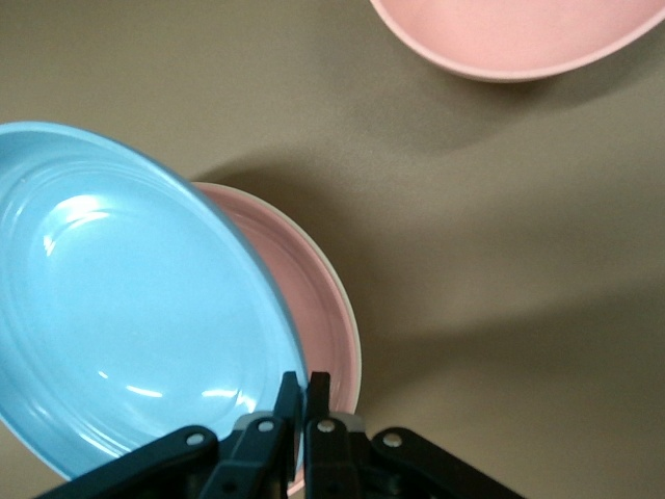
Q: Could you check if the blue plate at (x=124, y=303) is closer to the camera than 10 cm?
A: no
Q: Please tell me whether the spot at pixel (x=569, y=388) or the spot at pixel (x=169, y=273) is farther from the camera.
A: spot at pixel (x=569, y=388)
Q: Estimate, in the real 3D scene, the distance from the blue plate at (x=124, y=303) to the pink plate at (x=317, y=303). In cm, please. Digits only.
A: 8.9
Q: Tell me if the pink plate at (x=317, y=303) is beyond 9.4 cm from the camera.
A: yes
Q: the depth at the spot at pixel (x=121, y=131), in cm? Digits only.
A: 26.6
